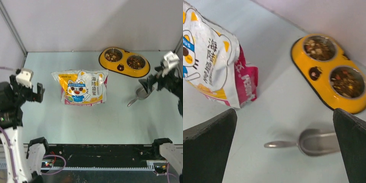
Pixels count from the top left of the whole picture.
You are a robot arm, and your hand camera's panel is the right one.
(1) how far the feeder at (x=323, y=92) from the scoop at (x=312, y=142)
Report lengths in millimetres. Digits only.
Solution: 174
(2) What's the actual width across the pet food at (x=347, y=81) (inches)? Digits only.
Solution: 4.9
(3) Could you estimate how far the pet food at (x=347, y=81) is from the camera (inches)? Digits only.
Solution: 23.2
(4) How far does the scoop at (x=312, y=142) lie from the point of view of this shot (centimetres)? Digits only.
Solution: 49.4
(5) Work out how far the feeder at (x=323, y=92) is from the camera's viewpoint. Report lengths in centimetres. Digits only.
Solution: 56.9
